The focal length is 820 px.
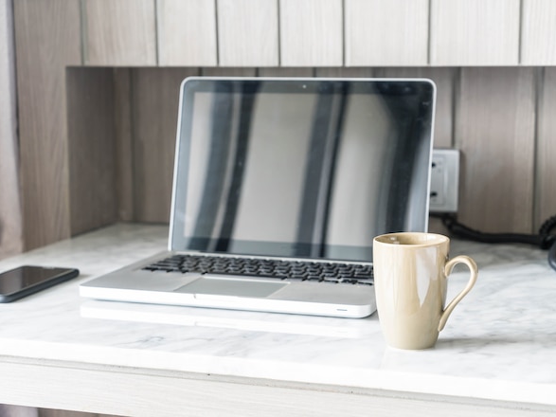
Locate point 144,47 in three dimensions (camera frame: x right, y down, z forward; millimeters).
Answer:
(-218, -263, 1343)

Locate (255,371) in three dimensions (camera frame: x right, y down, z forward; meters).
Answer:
(-0.02, 0.16, 0.83)

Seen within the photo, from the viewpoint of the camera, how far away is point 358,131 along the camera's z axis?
1.22 metres

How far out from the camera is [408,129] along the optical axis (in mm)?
1198

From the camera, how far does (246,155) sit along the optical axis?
127 cm

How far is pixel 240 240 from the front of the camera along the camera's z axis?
126 cm

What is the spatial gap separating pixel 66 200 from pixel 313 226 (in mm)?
488

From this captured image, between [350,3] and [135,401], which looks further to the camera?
[350,3]

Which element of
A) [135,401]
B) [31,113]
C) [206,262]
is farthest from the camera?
[31,113]

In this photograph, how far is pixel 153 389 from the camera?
34.6 inches

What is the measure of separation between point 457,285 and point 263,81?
0.43 meters

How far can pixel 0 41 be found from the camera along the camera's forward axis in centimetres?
135

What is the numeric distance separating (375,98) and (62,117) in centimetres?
57

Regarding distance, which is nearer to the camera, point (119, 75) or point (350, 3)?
point (350, 3)

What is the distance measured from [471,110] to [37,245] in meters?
0.79

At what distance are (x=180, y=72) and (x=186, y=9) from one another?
0.76 ft

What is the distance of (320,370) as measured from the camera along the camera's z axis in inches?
31.9

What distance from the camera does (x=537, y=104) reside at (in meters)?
1.36

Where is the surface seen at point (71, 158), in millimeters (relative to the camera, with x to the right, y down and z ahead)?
(-367, -88, 1459)

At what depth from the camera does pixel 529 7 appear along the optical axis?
115cm

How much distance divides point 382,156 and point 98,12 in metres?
0.54

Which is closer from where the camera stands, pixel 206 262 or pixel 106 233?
pixel 206 262

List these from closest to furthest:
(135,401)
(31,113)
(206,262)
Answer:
(135,401) → (206,262) → (31,113)
